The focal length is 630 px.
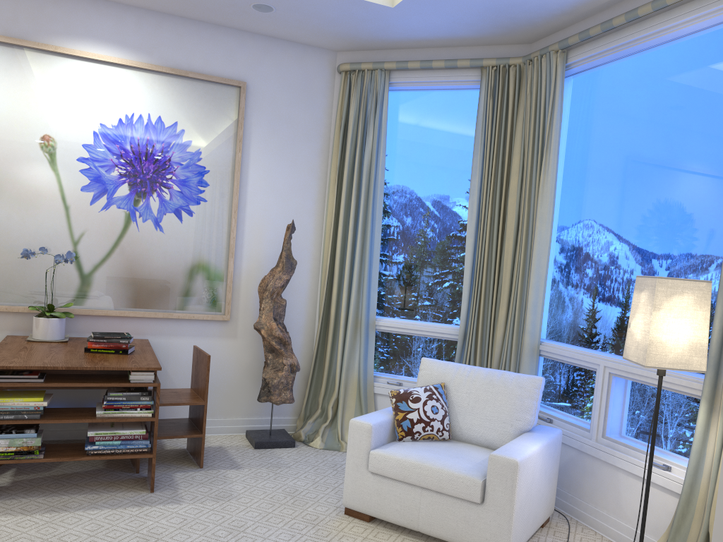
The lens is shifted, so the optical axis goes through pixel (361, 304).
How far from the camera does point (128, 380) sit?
2934mm

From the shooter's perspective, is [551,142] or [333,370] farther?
[333,370]

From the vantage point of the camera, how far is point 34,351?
3.04 meters

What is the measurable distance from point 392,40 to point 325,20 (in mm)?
453

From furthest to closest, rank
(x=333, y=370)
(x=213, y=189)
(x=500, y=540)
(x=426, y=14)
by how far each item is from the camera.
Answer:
1. (x=333, y=370)
2. (x=213, y=189)
3. (x=426, y=14)
4. (x=500, y=540)

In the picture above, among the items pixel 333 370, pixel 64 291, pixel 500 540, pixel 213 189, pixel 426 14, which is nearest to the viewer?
pixel 500 540

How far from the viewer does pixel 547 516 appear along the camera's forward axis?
2.91 meters

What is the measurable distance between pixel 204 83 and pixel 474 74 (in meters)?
1.61

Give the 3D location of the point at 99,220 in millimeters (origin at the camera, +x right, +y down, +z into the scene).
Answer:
(-1500, -481, 3575)

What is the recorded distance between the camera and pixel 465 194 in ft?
12.6

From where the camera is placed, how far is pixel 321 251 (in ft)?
13.5

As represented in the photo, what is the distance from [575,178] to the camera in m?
3.32

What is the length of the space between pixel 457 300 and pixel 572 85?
1.38m

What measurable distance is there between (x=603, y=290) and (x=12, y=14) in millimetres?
3399

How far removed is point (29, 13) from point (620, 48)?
120 inches

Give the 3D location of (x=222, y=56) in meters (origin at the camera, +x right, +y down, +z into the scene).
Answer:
(-0.84, -1.49, 3.76)

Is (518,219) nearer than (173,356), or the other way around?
(518,219)

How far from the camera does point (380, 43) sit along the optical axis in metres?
3.81

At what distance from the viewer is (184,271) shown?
3.78m

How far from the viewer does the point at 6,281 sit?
343 centimetres

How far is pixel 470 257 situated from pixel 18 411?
2472 millimetres

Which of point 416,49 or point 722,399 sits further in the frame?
point 416,49

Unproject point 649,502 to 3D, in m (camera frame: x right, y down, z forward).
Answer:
(1.24, 0.85, 2.69)
